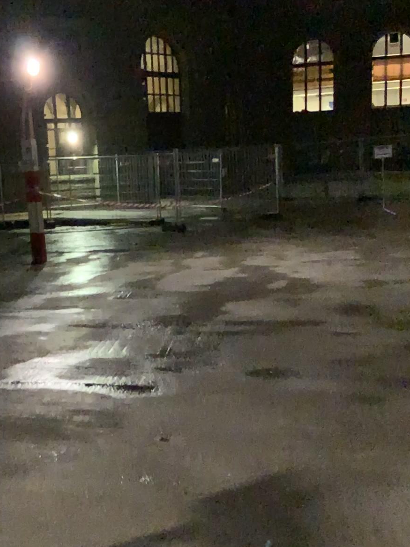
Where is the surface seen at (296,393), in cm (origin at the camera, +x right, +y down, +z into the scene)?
(52, 69, 432)

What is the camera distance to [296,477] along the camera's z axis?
3078 mm

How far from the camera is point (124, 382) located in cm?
463

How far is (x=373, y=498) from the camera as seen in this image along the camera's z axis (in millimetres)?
2864

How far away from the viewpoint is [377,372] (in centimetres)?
469

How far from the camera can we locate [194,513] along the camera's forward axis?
9.04ft

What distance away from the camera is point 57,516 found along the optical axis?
275 centimetres

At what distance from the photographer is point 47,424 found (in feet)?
12.6

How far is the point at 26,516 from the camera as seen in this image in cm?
275

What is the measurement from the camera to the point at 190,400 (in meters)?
4.23
